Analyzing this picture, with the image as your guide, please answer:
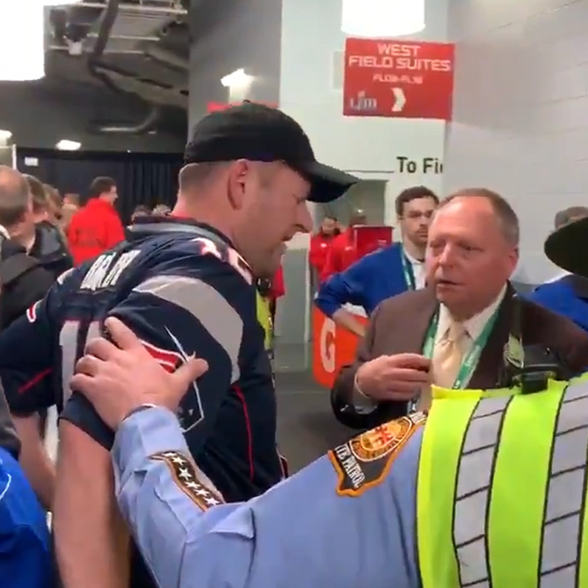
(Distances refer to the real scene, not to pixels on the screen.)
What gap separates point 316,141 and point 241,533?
356 inches

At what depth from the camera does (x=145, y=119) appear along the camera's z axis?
771 inches

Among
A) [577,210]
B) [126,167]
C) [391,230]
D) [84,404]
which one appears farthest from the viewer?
[126,167]

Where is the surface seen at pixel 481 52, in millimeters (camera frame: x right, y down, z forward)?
(1293, -1661, 6469)

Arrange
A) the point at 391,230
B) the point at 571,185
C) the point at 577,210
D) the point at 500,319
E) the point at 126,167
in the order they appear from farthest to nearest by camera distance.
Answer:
1. the point at 126,167
2. the point at 391,230
3. the point at 571,185
4. the point at 577,210
5. the point at 500,319

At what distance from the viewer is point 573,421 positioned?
2.13 feet

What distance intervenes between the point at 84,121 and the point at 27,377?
18953 mm

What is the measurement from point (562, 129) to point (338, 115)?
4421 millimetres

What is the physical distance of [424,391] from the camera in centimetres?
184

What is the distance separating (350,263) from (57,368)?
5798 mm

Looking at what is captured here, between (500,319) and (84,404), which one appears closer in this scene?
(84,404)

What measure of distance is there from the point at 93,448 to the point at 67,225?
25.0ft

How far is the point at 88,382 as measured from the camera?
100 cm

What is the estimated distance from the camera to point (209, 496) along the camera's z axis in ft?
2.67

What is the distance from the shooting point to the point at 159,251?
3.89 ft

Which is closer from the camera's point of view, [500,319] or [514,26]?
[500,319]

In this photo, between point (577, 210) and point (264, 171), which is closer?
point (264, 171)

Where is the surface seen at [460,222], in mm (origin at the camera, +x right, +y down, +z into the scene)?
(399, -172, 2256)

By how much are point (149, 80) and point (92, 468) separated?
16476 mm

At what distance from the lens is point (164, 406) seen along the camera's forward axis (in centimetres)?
94

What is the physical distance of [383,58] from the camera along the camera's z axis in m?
7.20

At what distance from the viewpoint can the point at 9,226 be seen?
342 cm

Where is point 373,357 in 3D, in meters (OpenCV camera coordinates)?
(0.20, 0.16, 2.34)
